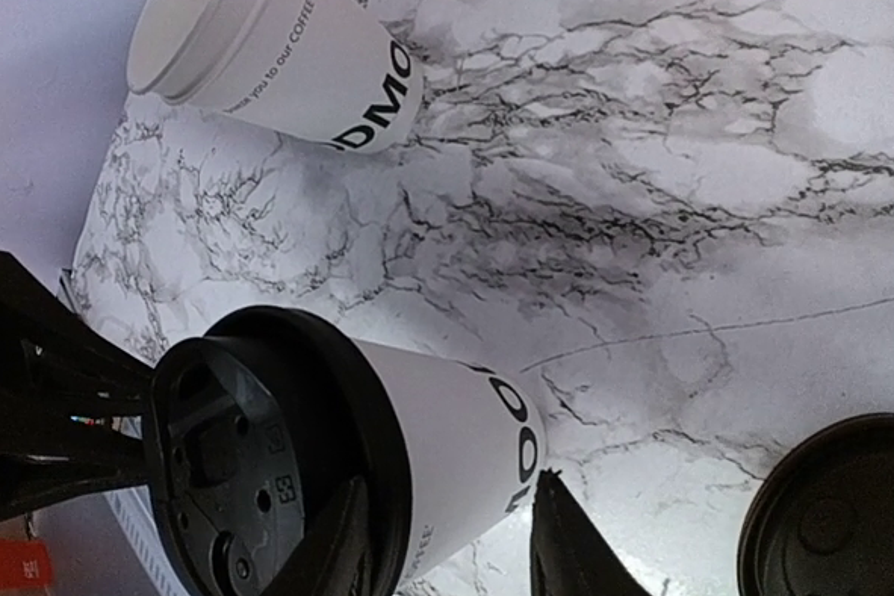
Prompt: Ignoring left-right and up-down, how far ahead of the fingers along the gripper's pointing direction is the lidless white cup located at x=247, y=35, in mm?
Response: 120 mm

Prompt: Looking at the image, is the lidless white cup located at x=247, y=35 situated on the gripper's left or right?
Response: Left

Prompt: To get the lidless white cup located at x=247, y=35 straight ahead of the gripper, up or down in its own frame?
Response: Up

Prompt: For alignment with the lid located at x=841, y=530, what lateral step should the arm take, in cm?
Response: Right by 11.6 cm

